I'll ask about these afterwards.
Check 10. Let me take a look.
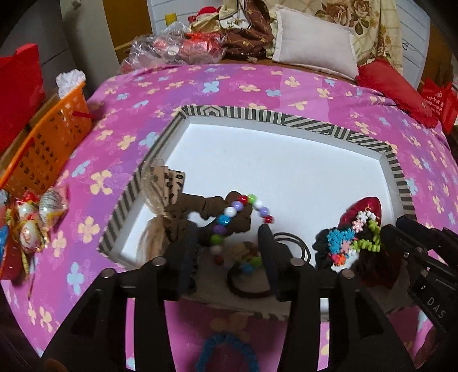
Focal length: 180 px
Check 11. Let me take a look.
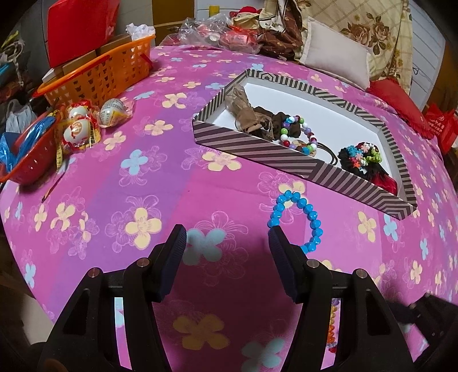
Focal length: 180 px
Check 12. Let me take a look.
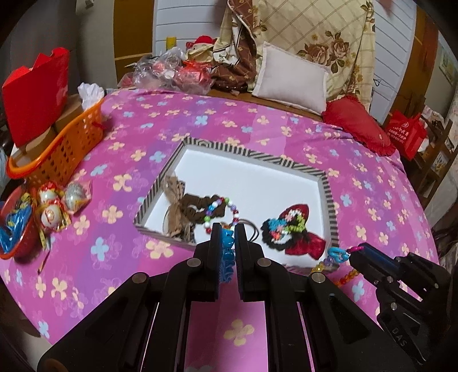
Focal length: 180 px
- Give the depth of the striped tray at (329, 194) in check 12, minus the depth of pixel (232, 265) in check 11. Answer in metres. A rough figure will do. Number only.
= 0.18
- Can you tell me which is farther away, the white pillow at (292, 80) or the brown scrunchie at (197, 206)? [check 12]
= white pillow
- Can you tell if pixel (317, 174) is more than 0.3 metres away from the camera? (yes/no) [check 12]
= Yes.
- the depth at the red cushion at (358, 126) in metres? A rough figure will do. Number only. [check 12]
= 0.61
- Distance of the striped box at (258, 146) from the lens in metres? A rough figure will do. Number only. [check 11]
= 0.18
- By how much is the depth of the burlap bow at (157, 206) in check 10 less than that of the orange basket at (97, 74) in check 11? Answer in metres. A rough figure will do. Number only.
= 0.07
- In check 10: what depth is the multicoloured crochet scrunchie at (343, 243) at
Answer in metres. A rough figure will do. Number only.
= 0.13
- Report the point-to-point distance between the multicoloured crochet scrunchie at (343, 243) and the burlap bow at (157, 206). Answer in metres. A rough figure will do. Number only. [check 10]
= 0.18
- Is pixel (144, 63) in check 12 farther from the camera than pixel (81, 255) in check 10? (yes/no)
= Yes.
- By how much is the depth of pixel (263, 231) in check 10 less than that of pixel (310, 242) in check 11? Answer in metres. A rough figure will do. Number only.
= 0.04
